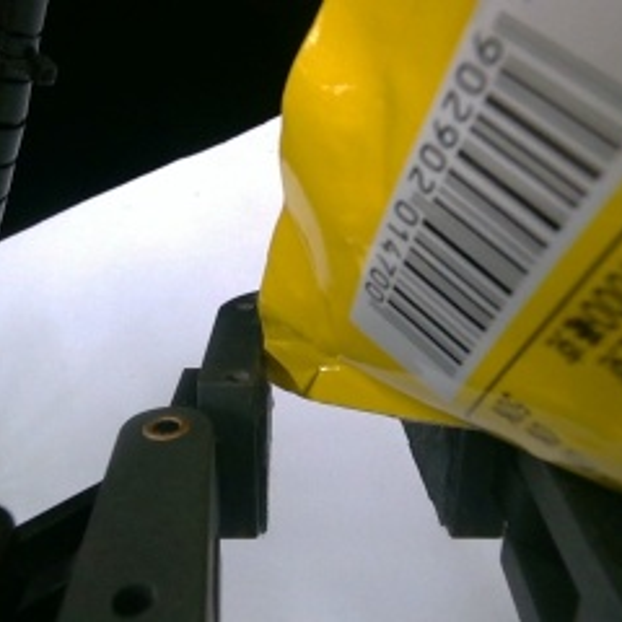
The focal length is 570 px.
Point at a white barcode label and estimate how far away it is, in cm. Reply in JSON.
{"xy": [574, 76], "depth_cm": 4.4}
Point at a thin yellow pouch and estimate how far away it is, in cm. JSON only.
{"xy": [553, 270], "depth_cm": 5.1}
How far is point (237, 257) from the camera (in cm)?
33.7
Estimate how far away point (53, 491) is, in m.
0.26
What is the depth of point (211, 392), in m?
0.08
